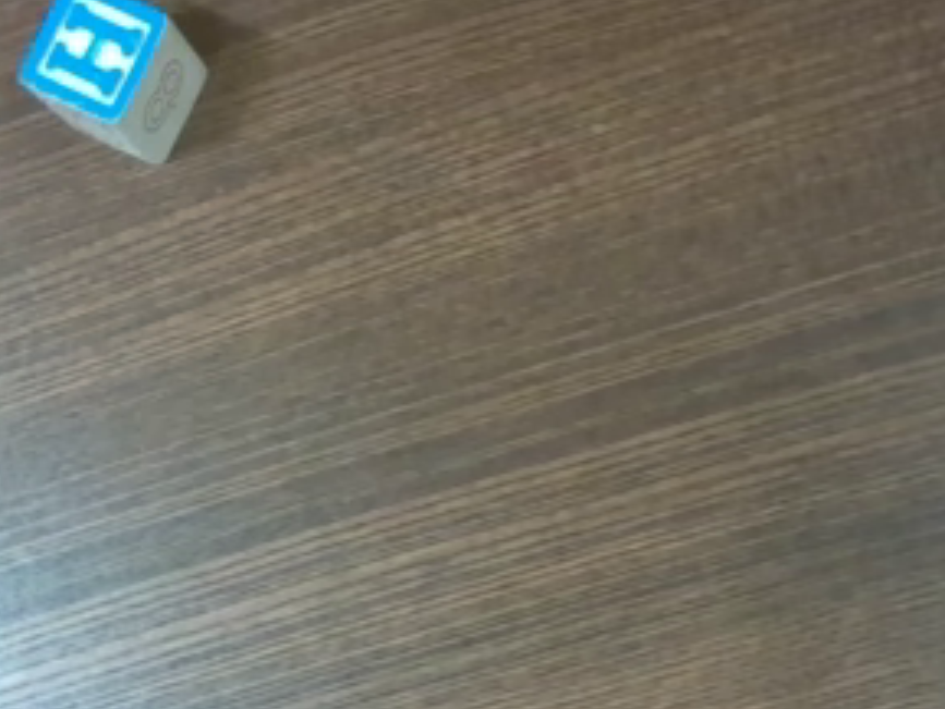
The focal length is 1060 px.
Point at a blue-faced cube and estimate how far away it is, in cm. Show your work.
Pixel: (116, 76)
Endpoints: (84, 132), (148, 4)
Size in pixels = sqrt((148 - 84)^2 + (132 - 4)^2) = 143 px
Physical size ≈ 3.5 cm
Depth = focal length * physical size / size in pixels = 1060 * 3.5 / 143 = 25.9 cm
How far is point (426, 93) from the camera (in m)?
0.281
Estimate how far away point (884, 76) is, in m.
0.268
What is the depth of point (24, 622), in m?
0.278
